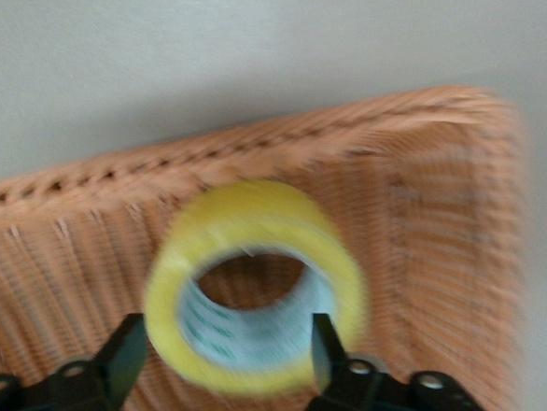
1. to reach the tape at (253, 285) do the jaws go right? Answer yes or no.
yes
